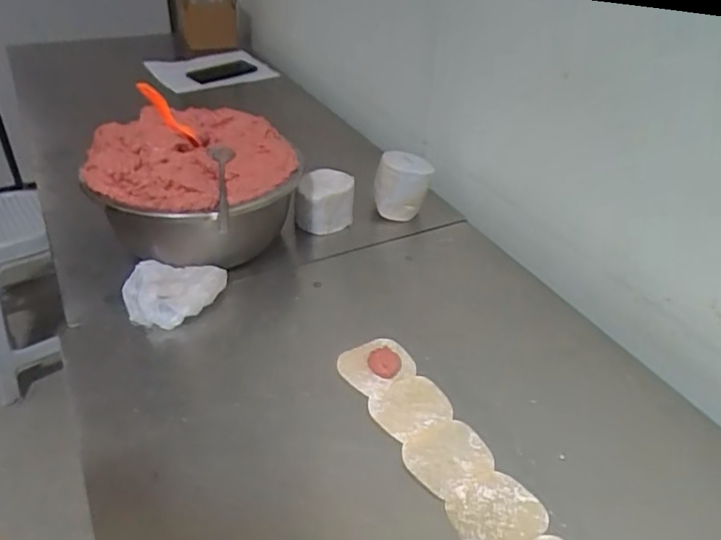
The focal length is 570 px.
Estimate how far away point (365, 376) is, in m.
0.65
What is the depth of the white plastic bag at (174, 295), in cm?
71.8
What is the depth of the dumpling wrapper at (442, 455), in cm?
56.2
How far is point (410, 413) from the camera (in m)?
0.61
